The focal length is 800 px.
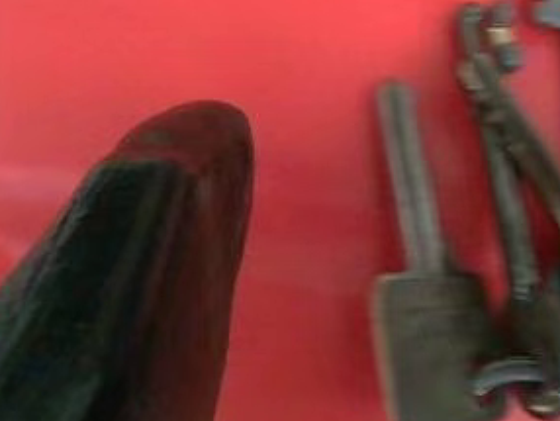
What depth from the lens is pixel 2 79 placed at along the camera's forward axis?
0.123m

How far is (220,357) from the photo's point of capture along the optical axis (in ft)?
0.286

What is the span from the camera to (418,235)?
4.65 inches

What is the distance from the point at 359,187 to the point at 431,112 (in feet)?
0.057

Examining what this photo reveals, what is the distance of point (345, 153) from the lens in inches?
4.92

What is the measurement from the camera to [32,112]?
0.401 feet

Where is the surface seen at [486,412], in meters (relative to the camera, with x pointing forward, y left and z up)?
(0.111, -0.029, -0.028)

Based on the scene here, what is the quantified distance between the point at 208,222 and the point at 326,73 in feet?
0.182

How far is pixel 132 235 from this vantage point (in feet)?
0.221

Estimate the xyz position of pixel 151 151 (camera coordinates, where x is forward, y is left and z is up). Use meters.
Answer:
(0.078, 0.012, 0.006)

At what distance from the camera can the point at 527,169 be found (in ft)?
0.393

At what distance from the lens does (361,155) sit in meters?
0.125

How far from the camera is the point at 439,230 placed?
12.0 centimetres

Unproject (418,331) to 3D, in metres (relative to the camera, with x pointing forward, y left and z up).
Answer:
(0.112, -0.020, -0.017)

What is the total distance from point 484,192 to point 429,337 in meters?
0.026

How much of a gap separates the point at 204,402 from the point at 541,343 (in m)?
0.054

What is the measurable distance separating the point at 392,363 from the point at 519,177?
3.6cm
